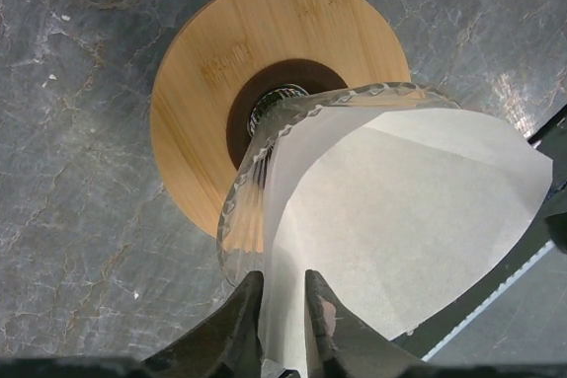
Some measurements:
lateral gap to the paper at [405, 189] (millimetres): right by 44
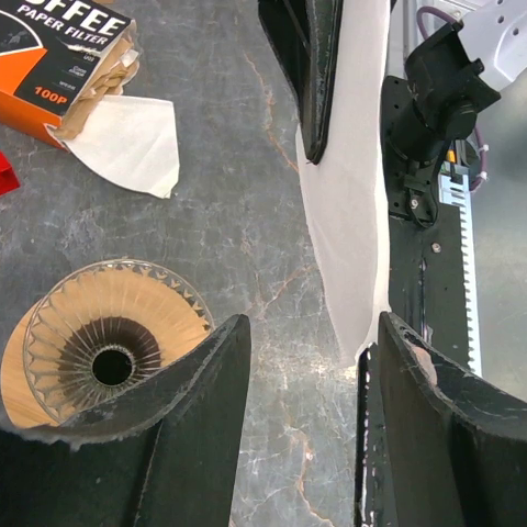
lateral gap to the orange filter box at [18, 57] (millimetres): left by 248
